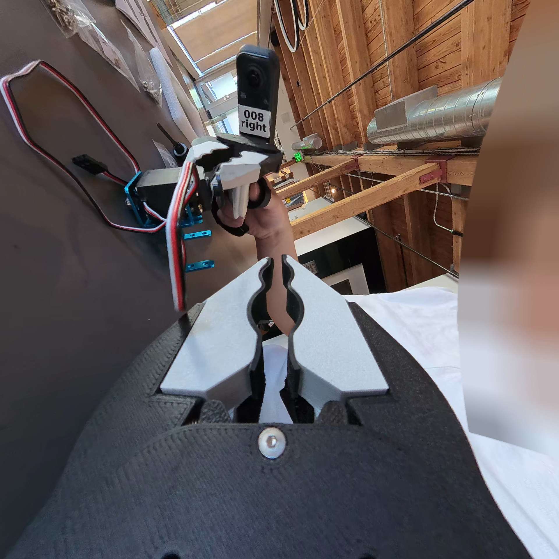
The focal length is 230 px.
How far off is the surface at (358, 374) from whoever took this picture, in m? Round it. Approx. 0.07 m.
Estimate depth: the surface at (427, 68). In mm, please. Approx. 2820 mm.
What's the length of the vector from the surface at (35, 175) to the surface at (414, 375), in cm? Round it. Approx. 16 cm.
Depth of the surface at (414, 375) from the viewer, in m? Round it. Approx. 0.07 m.
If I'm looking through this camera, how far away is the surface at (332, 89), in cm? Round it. Approx. 472 cm.
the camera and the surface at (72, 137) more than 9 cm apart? Yes.
